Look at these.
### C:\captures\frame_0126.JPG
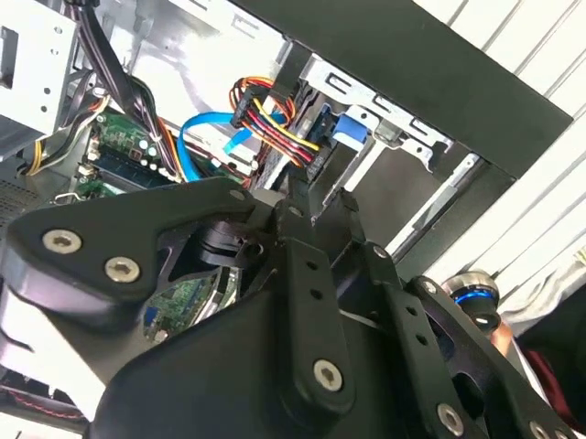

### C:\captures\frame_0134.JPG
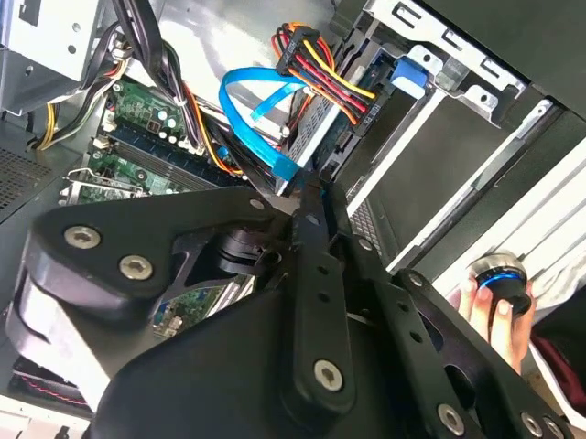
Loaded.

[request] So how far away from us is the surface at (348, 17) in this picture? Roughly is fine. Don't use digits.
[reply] Six inches.
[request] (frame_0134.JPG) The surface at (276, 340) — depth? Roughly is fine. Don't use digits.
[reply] Three inches.
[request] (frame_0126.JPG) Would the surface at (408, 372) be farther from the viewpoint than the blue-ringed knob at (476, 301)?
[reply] No.
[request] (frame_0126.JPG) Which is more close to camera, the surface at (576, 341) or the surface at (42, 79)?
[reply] The surface at (42, 79).
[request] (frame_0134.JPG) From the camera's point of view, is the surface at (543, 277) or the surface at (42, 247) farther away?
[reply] The surface at (543, 277).
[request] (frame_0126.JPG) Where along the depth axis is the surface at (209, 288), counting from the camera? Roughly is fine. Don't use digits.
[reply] Fifteen inches.
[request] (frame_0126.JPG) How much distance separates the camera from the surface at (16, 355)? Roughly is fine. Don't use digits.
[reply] Three inches.
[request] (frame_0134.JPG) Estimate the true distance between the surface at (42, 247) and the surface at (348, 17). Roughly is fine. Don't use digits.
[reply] Five inches.
